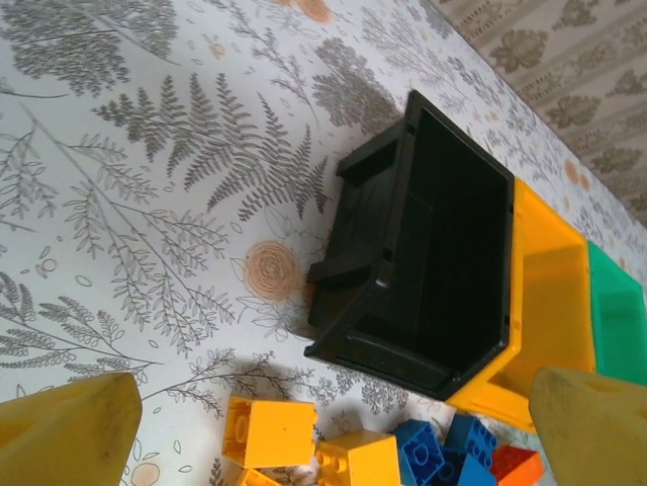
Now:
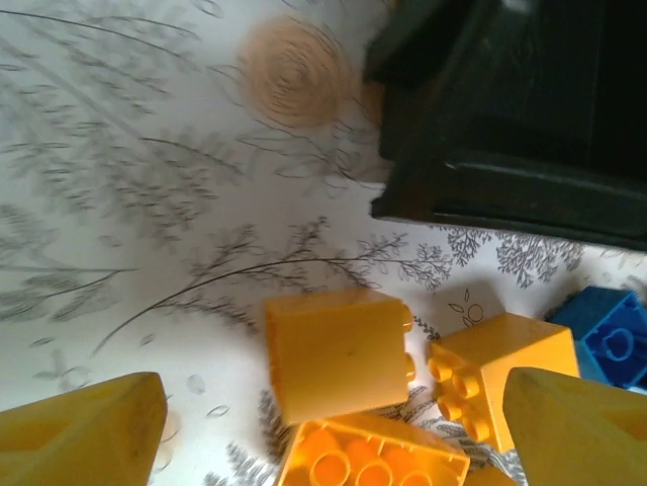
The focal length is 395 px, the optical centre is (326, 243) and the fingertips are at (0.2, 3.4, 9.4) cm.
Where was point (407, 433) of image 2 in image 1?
out of view
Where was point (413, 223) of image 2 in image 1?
[324, 362]
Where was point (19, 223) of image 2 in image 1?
[105, 323]
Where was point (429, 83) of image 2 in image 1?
[341, 295]
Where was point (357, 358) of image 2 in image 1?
[287, 432]
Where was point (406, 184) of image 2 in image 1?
[327, 342]
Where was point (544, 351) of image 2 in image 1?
[381, 447]
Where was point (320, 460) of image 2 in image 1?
out of view
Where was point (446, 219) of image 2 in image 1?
[341, 363]
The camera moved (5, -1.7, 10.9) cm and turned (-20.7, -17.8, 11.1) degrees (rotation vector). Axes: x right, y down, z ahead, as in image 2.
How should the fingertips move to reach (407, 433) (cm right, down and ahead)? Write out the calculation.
Match in image 1: out of view, so can't triangulate
Estimated depth ~ 13.6 cm
Right of the camera = (x - centre x) * depth / focal length = (407 - 326) * 13.6 / 395 = 2.8 cm
Down from the camera = (y - centre y) * depth / focal length = (433 - 243) * 13.6 / 395 = 6.5 cm
Offset = (right, down, depth) - fingertips = (2.8, 6.5, 13.6) - (0.2, 3.4, 9.4) = (2.6, 3.1, 4.2) cm
Is that point where the fingertips would close? no
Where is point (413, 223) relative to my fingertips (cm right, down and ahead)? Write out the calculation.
Match in image 1: (324, 362)
Lens distortion: small
Without the rotation = (324, 362) rotated by (20.7, 17.8, -11.1) degrees = (458, 204)
Shift in x = 458 - 413 = 45 px
Pixels from centre = 458 - 326 = 132 px
Depth = (focal length * move right - pixels from centre * move ahead) / shift = (395 * 5 - 132 * 10.9) / 45 = (1975 - 1438.8) / 45 = 536.2 / 45 = 11.9 cm
Right of the camera = (x - centre x) * depth / focal length = (413 - 326) * 11.9 / 395 = 2.6 cm
Down from the camera = (y - centre y) * depth / focal length = (223 - 243) * 11.9 / 395 = -0.6 cm
Offset = (right, down, depth) - fingertips = (2.6, -0.6, 11.9) - (0.2, 3.4, 9.4) = (2.4, -4.0, 2.5) cm
Is that point where the fingertips would close? no
